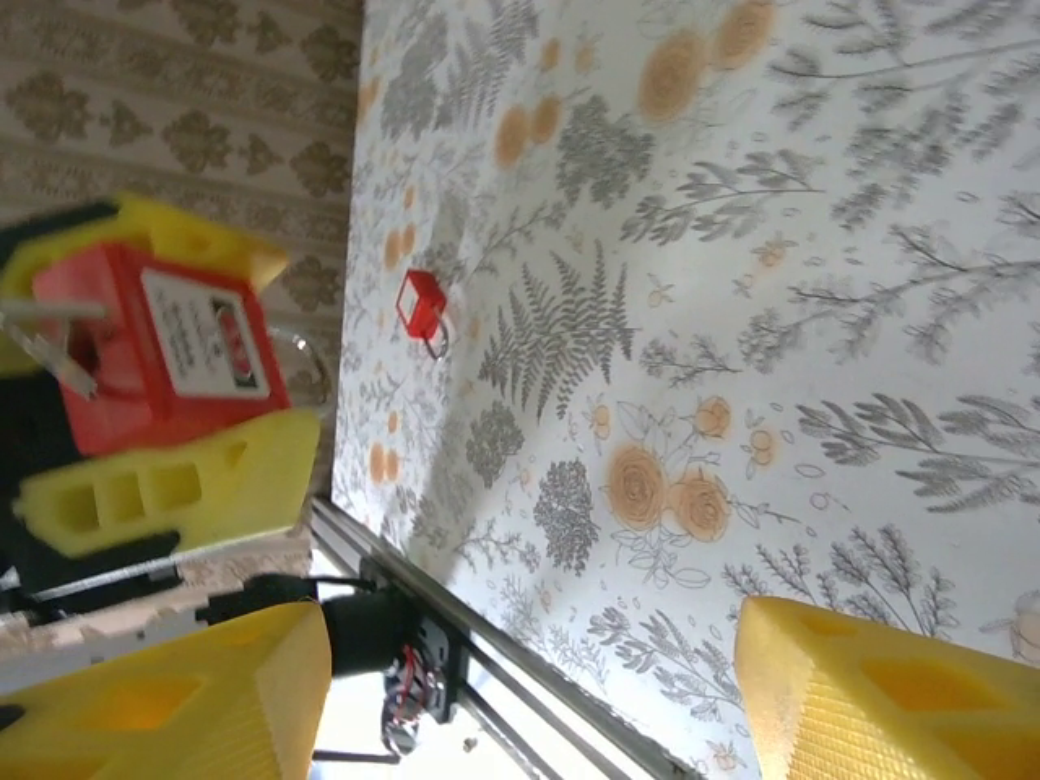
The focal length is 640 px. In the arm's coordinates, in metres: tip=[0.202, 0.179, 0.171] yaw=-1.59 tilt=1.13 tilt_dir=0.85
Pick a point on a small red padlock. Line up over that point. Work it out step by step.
Small red padlock: pixel (420, 299)
Spot straight below the gripper: (1012, 561)
Offset right in the picture ≈ -0.357 m
Offset up in the picture ≈ 0.176 m
Picture right, in the arm's axes = (cos(yaw), sin(yaw)) = (cos(-1.59), sin(-1.59)) = (-0.019, -1.000)
Picture up, in the arm's axes = (-sin(yaw), cos(yaw)) = (1.000, -0.019)
Move = offset right × picture right + offset up × picture up = -0.357 × (-0.019, -1.000) + 0.176 × (1.000, -0.019) = (0.183, 0.354) m
Target = tip + move = (0.202, 0.179) + (0.183, 0.354) = (0.385, 0.533) m
Distance to move = √(0.183² + 0.354²) = 0.399 m
Already lined up (within 0.02 m)? 0.399 ≥ 0.02, so no
